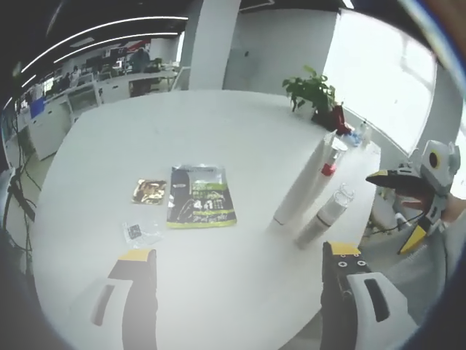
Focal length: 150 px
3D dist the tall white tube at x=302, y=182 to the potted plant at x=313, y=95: 0.829m.
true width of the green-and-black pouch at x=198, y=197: 0.115m.
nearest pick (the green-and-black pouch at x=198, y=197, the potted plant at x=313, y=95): The green-and-black pouch.
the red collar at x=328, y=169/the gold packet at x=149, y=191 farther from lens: The gold packet.
